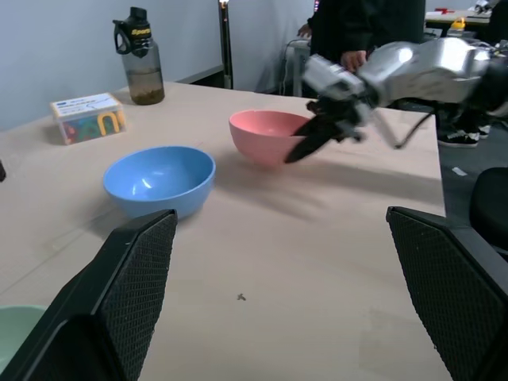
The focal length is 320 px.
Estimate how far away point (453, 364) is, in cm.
7.0
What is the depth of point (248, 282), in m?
0.297
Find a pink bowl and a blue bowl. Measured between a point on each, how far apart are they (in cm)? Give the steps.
Pink bowl: at (268, 142), depth ≈ 40.7 cm
Blue bowl: at (155, 178), depth ≈ 41.7 cm
Gap across the image ≈ 15.6 cm
Depth gap = 41.7 − 40.7 = 1.0 cm
Total distance = √(gap across the image² + depth gap²) = √(15.6² + 1.0²) = 15.6 cm
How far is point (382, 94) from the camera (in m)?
0.373
